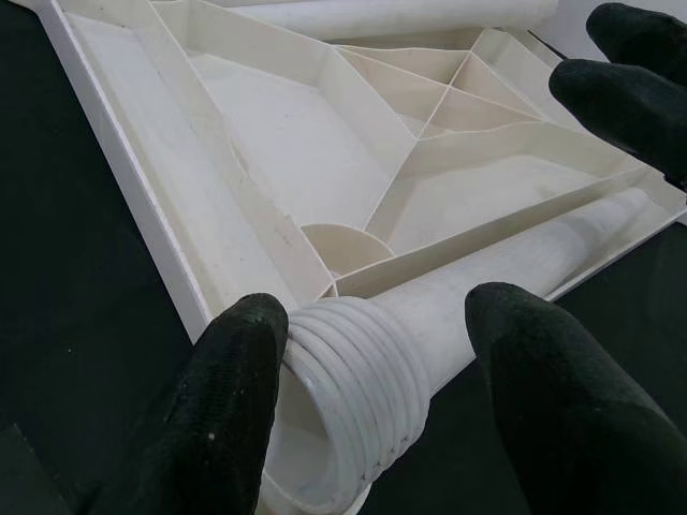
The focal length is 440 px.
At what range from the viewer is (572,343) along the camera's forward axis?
0.068 m

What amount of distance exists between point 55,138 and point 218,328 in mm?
182

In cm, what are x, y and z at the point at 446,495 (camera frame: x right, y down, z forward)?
(3.6, 8.7, 15.9)

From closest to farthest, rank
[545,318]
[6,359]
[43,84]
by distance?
[545,318], [6,359], [43,84]

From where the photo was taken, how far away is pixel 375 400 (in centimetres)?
9.4

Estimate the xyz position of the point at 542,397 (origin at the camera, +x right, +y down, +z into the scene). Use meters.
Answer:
(0.030, 0.021, 0.066)

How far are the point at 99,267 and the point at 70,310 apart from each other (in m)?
0.021

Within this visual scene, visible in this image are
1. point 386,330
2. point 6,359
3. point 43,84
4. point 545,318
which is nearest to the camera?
point 545,318

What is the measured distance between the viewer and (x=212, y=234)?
0.590ft

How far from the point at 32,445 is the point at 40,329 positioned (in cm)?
3.9

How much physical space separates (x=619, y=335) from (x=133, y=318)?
27.0 cm

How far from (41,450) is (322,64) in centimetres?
25.9

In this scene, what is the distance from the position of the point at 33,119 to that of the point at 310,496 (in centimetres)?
21.4

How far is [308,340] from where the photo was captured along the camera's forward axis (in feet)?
0.318

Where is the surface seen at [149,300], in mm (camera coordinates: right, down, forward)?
(-78, 17, 172)

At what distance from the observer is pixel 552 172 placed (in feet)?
1.109

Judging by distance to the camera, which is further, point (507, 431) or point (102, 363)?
point (102, 363)

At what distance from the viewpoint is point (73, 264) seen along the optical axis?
17.1 cm

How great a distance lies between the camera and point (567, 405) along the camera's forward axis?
0.061m

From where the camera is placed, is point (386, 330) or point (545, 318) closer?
point (545, 318)

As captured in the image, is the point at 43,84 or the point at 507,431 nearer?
the point at 507,431

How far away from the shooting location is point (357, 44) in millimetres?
329

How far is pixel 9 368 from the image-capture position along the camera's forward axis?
0.474 feet
